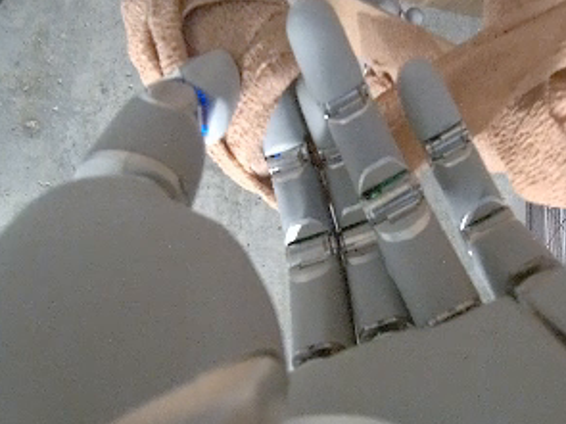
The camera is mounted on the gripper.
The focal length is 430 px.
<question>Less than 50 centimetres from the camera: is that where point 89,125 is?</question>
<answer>No.</answer>
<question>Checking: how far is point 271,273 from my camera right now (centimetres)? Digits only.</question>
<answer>80.0</answer>
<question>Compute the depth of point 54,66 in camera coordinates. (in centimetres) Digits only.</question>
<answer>71.6</answer>
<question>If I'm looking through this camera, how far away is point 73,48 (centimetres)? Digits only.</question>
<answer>72.0</answer>
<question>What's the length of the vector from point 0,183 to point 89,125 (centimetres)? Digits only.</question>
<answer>14.9</answer>
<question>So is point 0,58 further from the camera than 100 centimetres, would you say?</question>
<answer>No.</answer>
